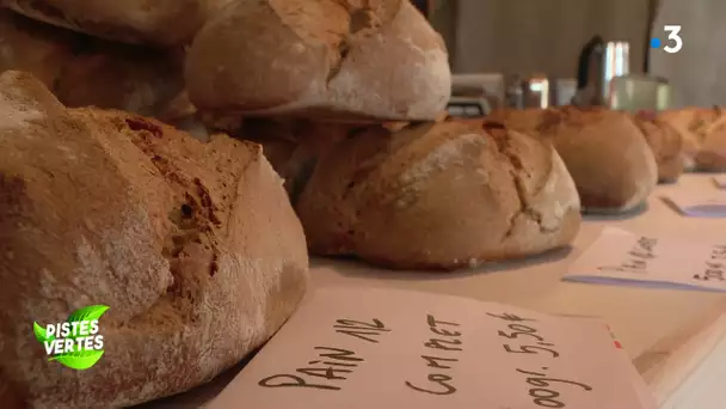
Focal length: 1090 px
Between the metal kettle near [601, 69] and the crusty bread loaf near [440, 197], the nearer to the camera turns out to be the crusty bread loaf.
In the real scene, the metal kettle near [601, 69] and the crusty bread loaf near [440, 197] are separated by 1.786 meters, point to point.
